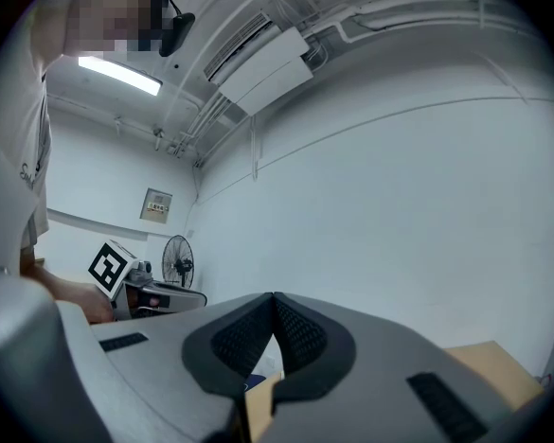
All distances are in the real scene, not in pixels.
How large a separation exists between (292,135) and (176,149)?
7.772 ft

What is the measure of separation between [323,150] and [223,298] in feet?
5.784

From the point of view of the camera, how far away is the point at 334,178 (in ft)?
2.989

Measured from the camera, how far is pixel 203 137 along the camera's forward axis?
86.82 inches

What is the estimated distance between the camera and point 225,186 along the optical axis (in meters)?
1.891

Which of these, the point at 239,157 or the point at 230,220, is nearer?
the point at 230,220

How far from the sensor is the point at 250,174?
5.146 ft

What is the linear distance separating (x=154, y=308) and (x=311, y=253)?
0.862 meters

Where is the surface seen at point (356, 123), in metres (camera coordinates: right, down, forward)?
(0.593, -0.734, 0.864)

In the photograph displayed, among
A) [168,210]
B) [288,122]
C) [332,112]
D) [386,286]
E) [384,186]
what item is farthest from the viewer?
[168,210]

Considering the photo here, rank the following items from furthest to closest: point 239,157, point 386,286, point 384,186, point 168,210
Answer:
point 168,210 > point 239,157 > point 384,186 > point 386,286

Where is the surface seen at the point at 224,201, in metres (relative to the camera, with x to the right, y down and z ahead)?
(-0.692, -0.272, 1.826)

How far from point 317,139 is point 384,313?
1.276m

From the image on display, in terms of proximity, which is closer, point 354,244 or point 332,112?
point 354,244

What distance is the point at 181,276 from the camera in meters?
1.706

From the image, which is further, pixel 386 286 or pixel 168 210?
pixel 168 210

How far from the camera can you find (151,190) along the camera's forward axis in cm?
206.7

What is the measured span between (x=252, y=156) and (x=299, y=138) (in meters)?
0.610

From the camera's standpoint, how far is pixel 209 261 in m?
1.777

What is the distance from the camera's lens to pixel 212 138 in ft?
7.404

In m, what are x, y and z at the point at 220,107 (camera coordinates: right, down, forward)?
(-0.782, -1.581, 1.590)

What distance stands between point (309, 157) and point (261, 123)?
118.8 centimetres

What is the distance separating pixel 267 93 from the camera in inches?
47.74
